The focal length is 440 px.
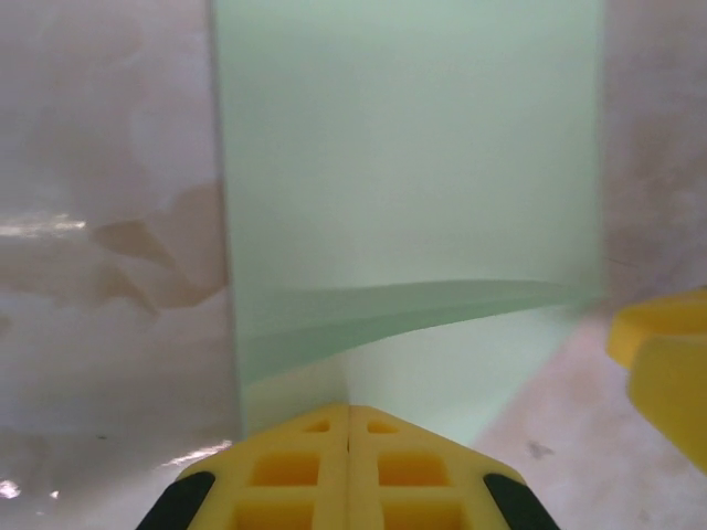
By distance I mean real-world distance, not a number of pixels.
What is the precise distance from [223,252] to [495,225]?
3.04 inches

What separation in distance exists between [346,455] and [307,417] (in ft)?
0.054

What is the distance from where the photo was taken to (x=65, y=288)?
86 mm

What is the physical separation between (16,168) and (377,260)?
0.079m

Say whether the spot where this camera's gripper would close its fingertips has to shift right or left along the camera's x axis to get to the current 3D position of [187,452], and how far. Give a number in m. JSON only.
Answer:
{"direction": "left", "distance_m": 0.038}

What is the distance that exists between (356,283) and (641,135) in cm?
11.4

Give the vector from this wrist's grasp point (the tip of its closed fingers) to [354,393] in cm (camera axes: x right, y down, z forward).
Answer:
(0.1, -0.1, 2.3)

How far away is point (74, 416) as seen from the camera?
3.57 inches

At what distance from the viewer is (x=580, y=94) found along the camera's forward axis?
0.434 ft

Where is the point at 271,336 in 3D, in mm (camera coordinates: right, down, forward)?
(-18, 16, 105)

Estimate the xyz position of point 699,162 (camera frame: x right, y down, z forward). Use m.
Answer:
(0.132, -0.040, 0.160)

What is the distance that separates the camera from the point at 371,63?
104 millimetres

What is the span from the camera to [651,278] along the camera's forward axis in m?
0.159

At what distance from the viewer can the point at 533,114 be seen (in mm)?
126

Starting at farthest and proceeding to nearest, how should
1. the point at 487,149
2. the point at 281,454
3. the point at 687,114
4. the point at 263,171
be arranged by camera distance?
the point at 687,114 > the point at 487,149 > the point at 263,171 > the point at 281,454

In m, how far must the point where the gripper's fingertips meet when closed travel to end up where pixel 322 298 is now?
0.031

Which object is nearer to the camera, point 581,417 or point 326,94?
point 326,94

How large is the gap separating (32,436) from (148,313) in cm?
3.3

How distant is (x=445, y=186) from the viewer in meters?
0.118

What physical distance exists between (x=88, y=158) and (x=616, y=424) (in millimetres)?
192

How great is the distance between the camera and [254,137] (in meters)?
0.096

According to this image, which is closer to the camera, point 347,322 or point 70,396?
point 70,396

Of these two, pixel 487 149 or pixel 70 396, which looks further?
pixel 487 149

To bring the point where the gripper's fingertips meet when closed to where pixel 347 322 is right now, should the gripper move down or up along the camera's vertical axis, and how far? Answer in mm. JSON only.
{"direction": "up", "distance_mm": 20}

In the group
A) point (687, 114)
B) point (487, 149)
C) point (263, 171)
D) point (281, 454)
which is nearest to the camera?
point (281, 454)

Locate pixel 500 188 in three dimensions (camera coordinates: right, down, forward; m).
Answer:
(0.045, -0.023, 0.126)

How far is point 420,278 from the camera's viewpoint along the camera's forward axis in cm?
11.9
